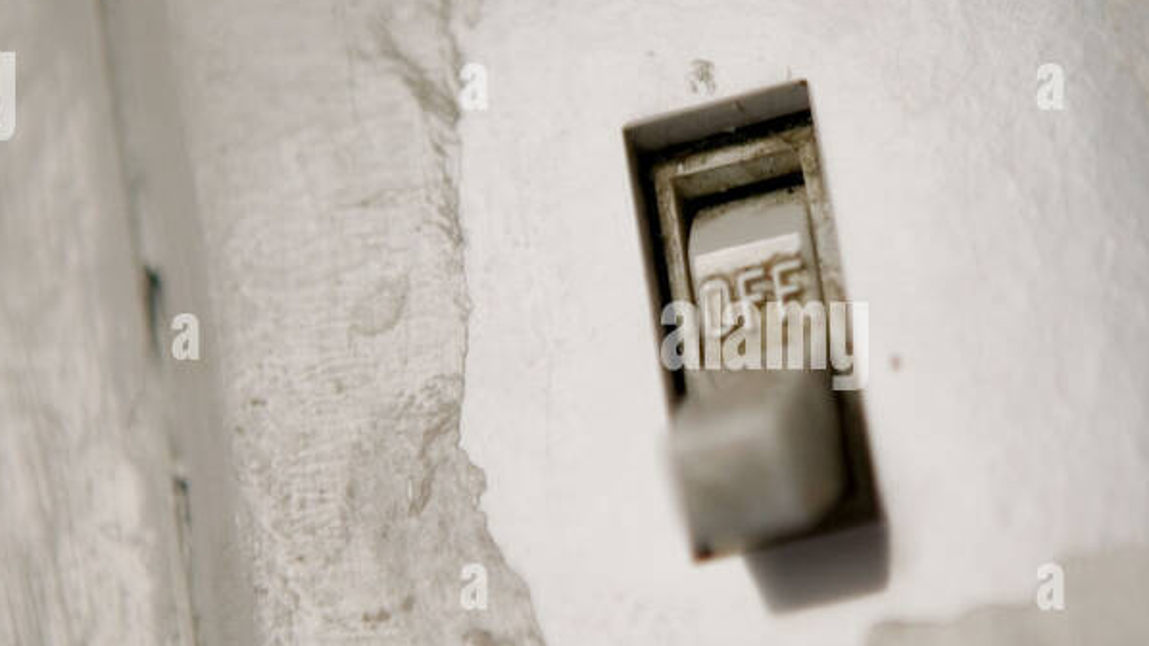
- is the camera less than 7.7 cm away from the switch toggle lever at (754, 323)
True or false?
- false
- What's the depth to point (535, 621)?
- 10.7 cm
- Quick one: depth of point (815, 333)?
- 10.7 cm
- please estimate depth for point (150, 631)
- 11.3 cm
